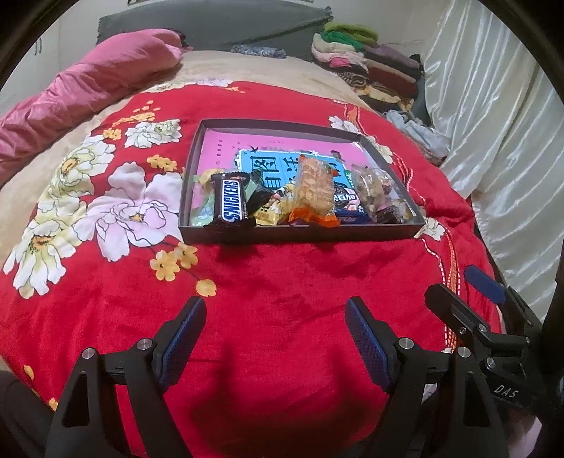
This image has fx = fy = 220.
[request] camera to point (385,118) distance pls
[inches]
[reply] 51.2 inches
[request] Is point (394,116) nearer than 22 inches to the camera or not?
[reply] No
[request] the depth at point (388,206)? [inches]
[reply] 9.7 inches
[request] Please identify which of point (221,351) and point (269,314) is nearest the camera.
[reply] Point (221,351)
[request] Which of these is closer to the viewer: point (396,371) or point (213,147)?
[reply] Point (396,371)
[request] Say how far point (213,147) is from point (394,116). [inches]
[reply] 62.0 inches
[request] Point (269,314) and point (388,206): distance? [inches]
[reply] 7.6 inches
